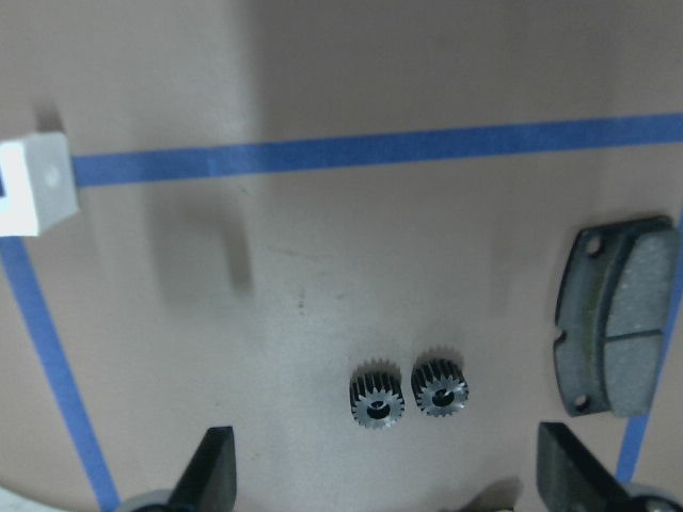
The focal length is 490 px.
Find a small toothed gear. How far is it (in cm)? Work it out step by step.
Location: (440, 386)
Endpoints: (427, 361), (451, 414)
Span in the image = sqrt((451 - 427)**2 + (414 - 361)**2) = 58 px
Physical span ~ 2.3 cm
Distance from the camera = focal length * physical span / span in the image = 490 * 2.3 / 58 = 19.4 cm
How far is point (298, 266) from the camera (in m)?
0.180
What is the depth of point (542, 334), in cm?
20.2
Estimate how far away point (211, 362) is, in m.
0.195
